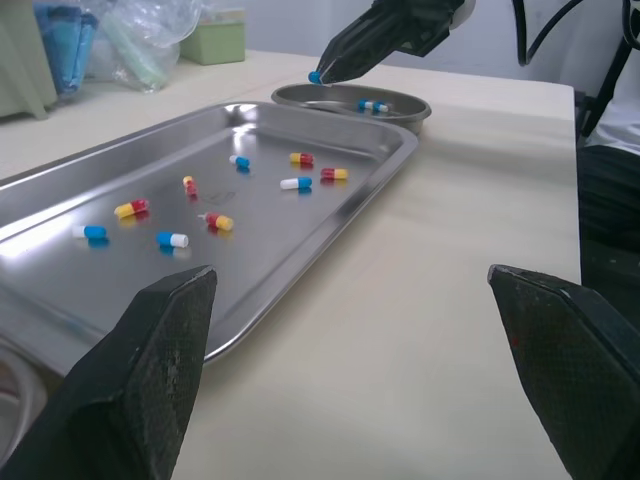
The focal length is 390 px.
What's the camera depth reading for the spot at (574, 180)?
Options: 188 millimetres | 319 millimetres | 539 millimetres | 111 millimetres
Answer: 319 millimetres
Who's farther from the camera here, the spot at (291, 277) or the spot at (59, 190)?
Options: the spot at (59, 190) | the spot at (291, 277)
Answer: the spot at (59, 190)
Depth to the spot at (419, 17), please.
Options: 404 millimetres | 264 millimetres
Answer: 264 millimetres
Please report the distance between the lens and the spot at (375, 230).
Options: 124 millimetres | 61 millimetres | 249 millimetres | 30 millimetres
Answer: 249 millimetres
